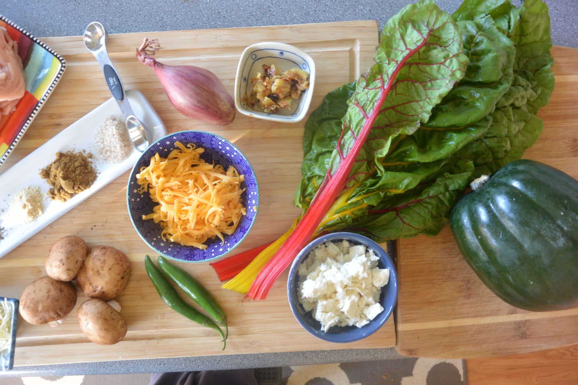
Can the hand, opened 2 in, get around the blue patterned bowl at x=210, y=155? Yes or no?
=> No
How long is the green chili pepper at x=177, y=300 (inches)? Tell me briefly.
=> Looks like 4.4 in.
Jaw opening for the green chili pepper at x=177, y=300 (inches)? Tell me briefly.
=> Probably around 0.5 in.
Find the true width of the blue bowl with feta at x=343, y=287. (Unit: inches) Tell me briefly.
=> I'd estimate 3.9 in.
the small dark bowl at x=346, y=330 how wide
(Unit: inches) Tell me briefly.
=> 3.9 in
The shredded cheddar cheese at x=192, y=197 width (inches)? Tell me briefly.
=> It measures about 3.9 in.
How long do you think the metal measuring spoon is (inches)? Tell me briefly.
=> I'd guess 5.4 in.
